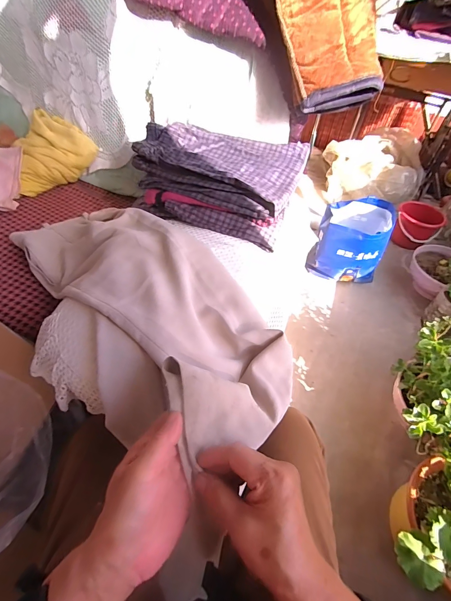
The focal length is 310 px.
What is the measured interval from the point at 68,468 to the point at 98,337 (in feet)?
0.70

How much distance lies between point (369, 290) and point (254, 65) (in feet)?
3.49

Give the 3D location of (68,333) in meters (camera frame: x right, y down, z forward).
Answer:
(-0.219, 0.046, 0.432)

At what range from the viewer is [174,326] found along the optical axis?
39.7 centimetres

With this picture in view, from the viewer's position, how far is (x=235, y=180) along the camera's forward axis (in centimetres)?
53.4

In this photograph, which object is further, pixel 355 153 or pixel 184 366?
pixel 355 153

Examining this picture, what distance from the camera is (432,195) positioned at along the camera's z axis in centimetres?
212.0

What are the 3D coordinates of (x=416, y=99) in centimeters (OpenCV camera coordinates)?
(121.2, -127.8, 196.6)

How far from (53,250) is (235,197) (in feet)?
1.31

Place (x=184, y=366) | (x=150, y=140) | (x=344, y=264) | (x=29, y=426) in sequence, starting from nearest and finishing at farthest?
(x=184, y=366) → (x=29, y=426) → (x=150, y=140) → (x=344, y=264)

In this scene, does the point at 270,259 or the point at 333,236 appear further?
the point at 270,259

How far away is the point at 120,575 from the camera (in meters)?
0.23

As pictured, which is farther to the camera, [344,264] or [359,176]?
[359,176]

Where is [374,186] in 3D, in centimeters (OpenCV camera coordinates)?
(86.5, -66.1, 179.2)

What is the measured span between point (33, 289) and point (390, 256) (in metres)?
1.57

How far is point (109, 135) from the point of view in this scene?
2.708ft

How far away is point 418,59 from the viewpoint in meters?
1.46

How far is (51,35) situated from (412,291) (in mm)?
1582

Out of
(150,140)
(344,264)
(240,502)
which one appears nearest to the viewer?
(240,502)

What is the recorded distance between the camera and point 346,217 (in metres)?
1.42

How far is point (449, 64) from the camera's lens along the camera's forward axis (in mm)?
1428

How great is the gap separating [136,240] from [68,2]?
2.012ft

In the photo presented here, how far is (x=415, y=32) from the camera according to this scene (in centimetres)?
147.2
